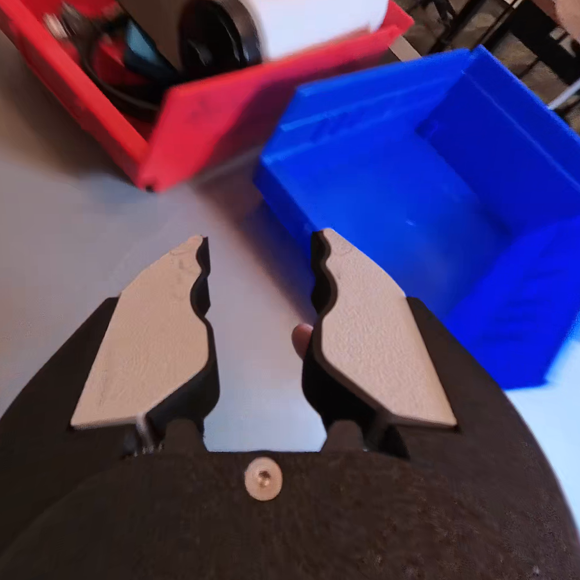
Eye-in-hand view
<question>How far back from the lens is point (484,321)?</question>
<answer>Its depth is about 10.5 in.</answer>
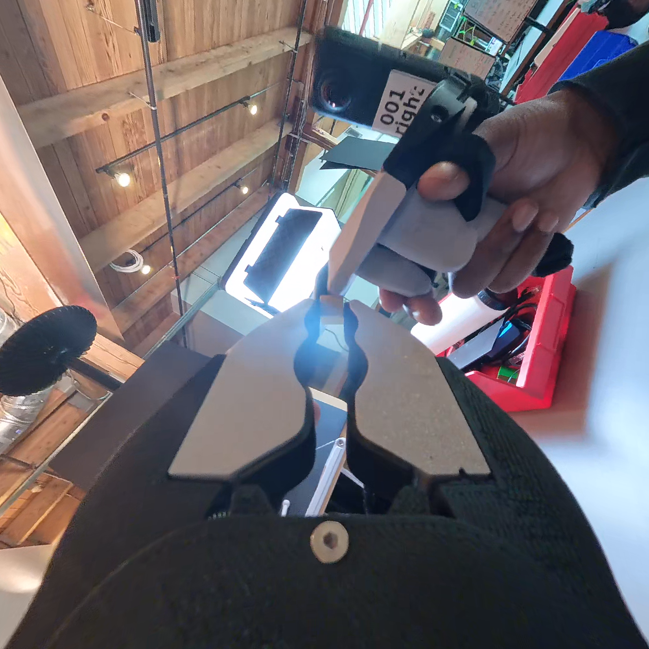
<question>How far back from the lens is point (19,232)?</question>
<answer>Its depth is about 77.6 in.</answer>
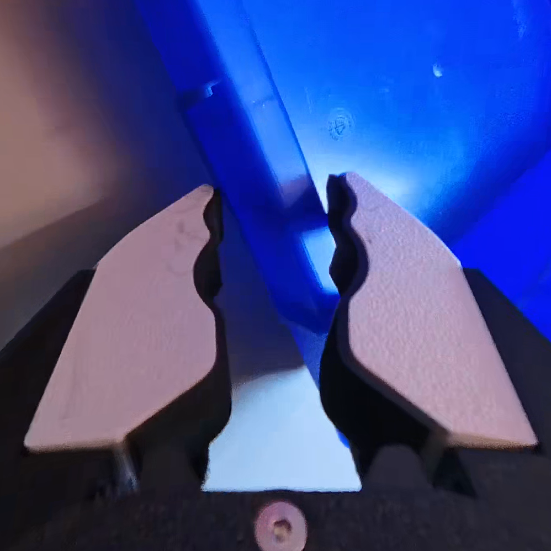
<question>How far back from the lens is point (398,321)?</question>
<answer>Its depth is about 3.2 in.</answer>
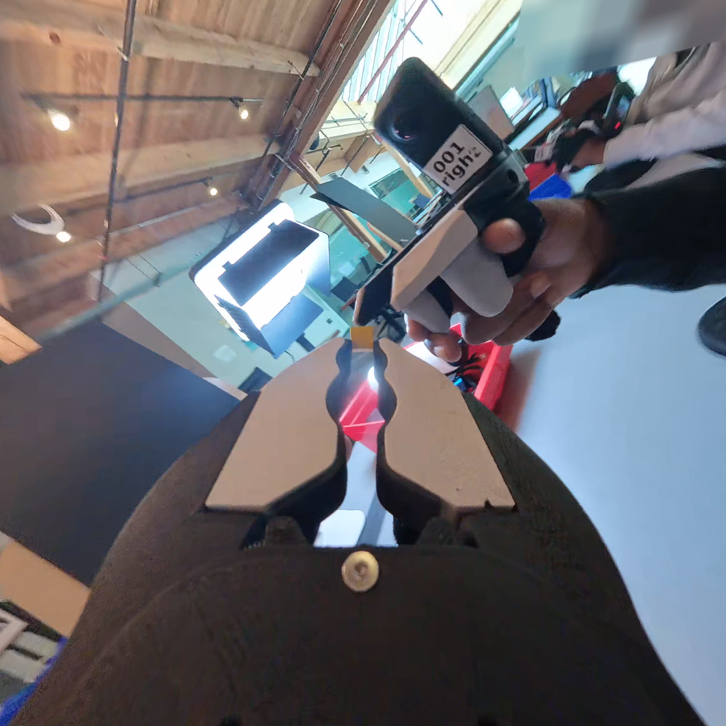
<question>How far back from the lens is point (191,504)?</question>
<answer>Its depth is about 2.5 in.</answer>
